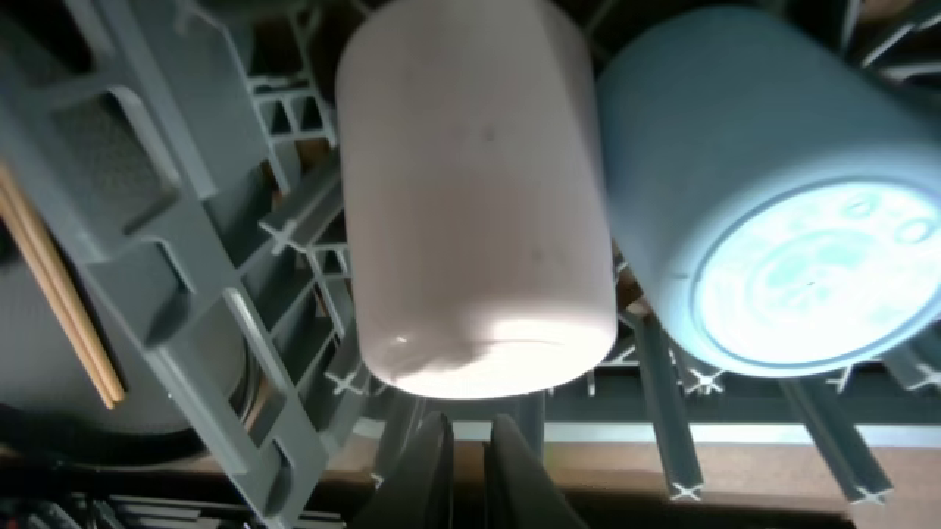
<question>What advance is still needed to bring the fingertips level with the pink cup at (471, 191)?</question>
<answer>~0.027 metres</answer>
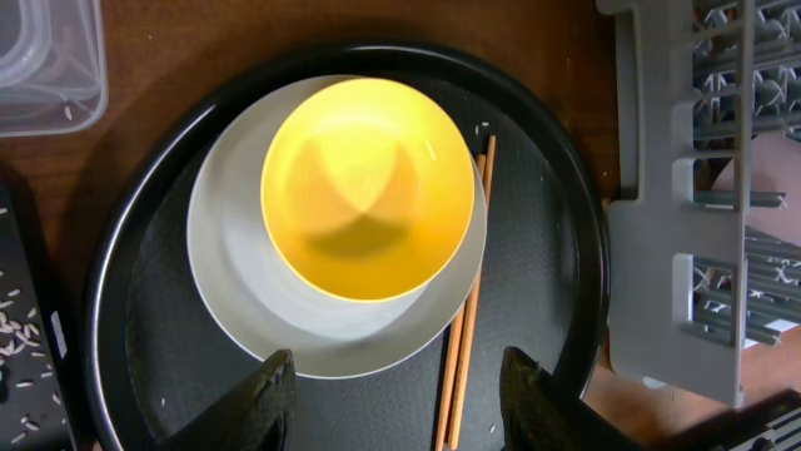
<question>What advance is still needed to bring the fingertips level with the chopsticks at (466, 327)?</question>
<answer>~0.172 metres</answer>
